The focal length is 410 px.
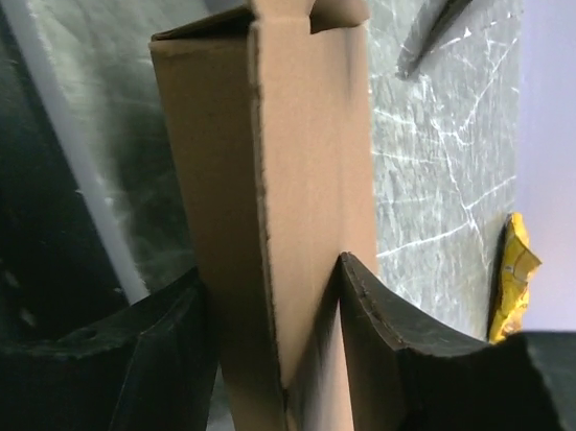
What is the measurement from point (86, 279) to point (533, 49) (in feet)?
2.410

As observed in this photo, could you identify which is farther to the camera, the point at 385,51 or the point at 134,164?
the point at 385,51

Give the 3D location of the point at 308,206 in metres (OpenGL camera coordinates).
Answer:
(0.006, 0.003, -0.116)

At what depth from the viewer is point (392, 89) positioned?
298mm

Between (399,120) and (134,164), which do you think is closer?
(134,164)

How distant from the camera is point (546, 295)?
786mm

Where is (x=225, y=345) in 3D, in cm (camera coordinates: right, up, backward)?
(-1.8, -3.7, -11.7)

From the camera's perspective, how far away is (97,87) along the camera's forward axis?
0.134 m

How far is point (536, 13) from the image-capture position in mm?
614

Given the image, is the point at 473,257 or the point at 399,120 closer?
the point at 399,120

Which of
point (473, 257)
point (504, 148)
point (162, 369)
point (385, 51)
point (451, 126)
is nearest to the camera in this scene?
point (162, 369)

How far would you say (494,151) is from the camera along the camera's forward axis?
577mm

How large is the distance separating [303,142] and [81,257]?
8.6 centimetres

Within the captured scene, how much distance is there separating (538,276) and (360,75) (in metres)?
0.769

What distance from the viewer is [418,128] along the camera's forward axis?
0.344 meters

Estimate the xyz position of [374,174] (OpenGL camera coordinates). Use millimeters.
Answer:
(62, 29, -292)

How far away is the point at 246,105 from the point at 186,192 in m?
0.029

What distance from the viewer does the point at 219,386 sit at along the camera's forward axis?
0.194 metres

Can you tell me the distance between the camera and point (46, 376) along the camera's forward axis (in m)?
0.047

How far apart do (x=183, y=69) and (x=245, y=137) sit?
2.0 centimetres

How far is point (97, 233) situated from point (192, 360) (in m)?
0.063

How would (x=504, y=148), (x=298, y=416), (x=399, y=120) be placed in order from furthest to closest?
1. (x=504, y=148)
2. (x=399, y=120)
3. (x=298, y=416)

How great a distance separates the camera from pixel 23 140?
12.0 centimetres
